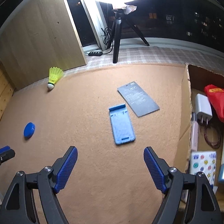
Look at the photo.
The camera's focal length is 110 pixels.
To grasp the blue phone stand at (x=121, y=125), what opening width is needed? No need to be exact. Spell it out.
Four centimetres

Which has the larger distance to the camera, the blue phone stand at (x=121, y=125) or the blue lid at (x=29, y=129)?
The blue lid

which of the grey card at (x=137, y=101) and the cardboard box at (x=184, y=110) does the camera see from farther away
The grey card

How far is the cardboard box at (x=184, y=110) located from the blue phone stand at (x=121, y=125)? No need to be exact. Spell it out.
Twelve centimetres

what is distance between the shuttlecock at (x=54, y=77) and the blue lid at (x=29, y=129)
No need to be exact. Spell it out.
Twenty centimetres

